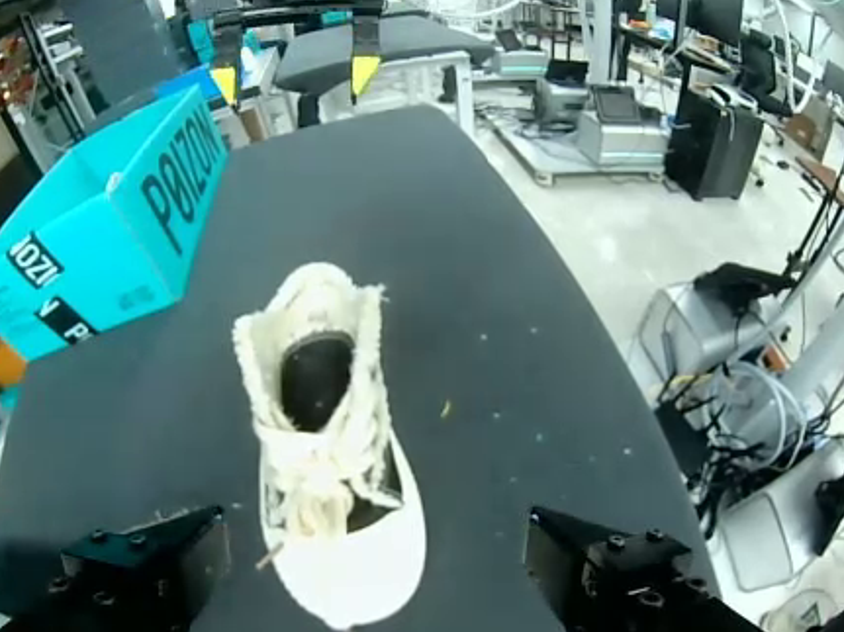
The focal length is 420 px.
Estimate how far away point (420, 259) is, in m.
0.390
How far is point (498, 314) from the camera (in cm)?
33.7
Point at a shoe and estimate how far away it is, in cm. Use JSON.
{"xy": [343, 507], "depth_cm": 20.0}
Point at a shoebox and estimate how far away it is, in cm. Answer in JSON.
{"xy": [91, 257], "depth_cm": 34.0}
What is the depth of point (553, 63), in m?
1.658
